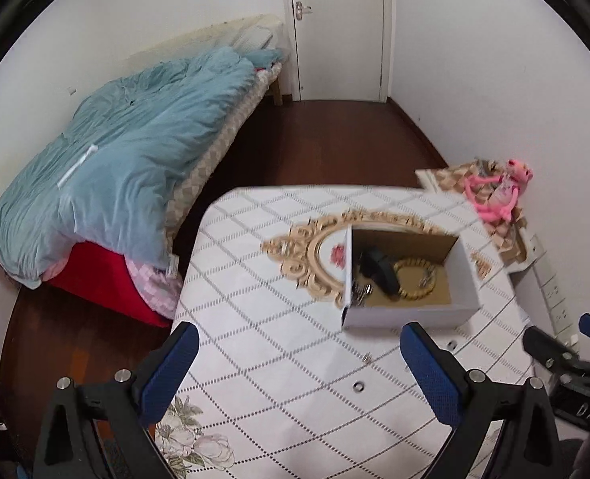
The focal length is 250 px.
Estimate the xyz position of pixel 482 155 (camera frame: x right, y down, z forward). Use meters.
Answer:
(0.862, -0.405, 0.845)

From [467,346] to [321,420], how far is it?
22.9 cm

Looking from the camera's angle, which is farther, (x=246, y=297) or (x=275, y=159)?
(x=275, y=159)

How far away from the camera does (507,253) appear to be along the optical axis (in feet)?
1.965

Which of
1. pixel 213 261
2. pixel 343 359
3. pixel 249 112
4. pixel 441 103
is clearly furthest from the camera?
pixel 441 103

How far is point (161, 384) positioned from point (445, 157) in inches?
62.54

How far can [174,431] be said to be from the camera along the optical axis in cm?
21.7

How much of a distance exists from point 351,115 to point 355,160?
2.544ft

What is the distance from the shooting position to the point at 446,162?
3.991ft

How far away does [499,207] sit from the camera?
63.7 cm

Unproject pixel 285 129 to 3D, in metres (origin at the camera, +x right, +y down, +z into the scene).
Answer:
(-0.076, -0.823, 1.712)

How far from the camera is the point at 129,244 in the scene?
371mm

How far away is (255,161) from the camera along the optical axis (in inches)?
56.43

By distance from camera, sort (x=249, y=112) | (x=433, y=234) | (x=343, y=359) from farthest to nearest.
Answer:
(x=249, y=112) → (x=433, y=234) → (x=343, y=359)

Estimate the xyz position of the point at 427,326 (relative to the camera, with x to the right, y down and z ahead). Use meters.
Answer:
(0.180, 0.117, 0.285)

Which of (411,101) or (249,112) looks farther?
(411,101)

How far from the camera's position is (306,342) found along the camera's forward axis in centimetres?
30.0

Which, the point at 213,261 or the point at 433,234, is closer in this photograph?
the point at 433,234

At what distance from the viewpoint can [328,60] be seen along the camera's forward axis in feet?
5.927

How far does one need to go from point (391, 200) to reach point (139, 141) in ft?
1.824

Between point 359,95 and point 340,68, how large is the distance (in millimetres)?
340

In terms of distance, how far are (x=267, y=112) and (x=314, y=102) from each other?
0.504 m

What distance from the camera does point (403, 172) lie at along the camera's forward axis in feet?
4.243
